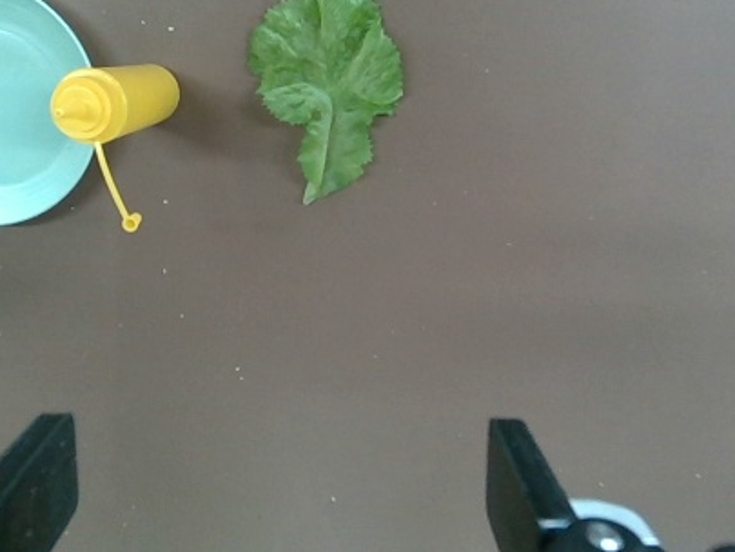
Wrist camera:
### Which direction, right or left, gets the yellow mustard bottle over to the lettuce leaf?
Right

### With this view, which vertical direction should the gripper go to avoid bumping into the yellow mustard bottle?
Down

